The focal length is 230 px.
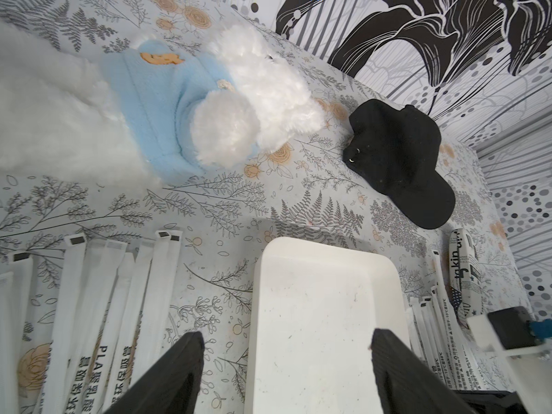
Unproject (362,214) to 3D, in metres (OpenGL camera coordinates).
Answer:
(0.133, -0.010, -0.354)

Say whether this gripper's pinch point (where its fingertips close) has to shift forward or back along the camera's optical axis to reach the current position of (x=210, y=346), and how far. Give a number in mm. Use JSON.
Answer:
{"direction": "forward", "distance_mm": 116}

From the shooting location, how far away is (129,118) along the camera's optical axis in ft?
0.543

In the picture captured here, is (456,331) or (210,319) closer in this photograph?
(210,319)

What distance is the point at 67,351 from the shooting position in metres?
0.171

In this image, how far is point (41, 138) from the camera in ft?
0.422

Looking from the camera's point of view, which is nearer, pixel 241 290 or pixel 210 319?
pixel 210 319

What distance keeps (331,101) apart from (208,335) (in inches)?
15.30

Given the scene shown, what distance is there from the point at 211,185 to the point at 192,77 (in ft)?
0.355

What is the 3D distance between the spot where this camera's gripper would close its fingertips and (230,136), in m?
0.110

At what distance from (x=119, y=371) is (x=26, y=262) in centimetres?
10.2

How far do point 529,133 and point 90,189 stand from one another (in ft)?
2.966

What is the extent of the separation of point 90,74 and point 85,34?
0.435 feet

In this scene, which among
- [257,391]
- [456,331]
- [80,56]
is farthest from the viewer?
[456,331]

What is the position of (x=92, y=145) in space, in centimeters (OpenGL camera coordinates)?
(-11.3, 3.5, -14.8)

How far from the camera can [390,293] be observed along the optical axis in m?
0.290

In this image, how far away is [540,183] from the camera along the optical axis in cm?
54.5

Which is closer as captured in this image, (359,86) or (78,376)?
(78,376)

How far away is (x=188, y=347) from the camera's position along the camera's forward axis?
0.086m

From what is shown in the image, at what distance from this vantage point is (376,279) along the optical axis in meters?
0.304

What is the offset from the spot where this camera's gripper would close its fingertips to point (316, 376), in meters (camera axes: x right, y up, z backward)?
(0.038, -0.111, -0.142)

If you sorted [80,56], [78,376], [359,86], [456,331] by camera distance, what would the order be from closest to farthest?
[78,376]
[80,56]
[456,331]
[359,86]

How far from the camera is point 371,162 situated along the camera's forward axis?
0.368 metres

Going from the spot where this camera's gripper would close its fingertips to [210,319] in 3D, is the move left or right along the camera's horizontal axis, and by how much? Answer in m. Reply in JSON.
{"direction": "left", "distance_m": 0.064}

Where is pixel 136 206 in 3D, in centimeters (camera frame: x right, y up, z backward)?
(-13.1, 0.0, -22.5)

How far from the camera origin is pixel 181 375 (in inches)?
3.14

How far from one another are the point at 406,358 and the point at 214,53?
24.1 cm
